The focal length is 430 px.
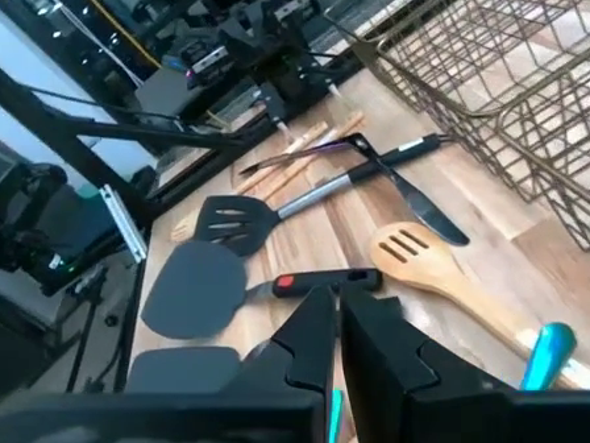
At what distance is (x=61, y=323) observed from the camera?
9.316 feet

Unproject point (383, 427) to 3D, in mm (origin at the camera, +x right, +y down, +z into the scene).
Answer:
(15, 34, 69)

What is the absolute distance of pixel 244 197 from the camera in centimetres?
60.3

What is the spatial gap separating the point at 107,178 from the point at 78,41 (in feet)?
10.95

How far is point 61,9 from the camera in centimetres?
329.8

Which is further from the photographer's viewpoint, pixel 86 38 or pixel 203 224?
pixel 86 38

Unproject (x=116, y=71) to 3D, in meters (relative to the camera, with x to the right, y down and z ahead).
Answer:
(-1.509, -1.265, 3.604)

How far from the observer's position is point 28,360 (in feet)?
8.43

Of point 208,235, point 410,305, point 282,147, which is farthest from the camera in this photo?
point 282,147

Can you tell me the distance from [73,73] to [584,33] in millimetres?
3814

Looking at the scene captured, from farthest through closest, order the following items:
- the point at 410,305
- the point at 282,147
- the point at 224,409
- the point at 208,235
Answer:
the point at 282,147 > the point at 208,235 > the point at 410,305 > the point at 224,409

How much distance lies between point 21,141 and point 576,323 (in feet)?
12.60

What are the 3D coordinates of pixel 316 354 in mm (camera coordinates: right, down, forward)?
(4, 21, 68)

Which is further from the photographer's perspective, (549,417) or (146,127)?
(146,127)

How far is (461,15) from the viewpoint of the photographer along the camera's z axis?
64.0cm

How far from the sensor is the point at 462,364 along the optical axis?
0.07 metres

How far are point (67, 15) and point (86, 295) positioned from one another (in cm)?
219.0

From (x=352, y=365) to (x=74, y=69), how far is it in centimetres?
403.8

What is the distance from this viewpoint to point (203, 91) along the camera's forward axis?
3.346 ft

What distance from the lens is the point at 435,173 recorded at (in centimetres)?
44.4

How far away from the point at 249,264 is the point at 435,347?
18.33 inches

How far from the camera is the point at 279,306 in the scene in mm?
446

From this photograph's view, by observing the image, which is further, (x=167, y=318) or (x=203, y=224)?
(x=203, y=224)
